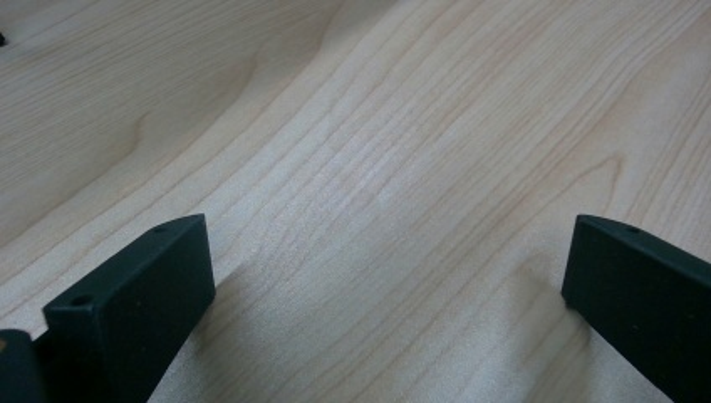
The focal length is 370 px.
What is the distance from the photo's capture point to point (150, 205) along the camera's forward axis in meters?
0.15
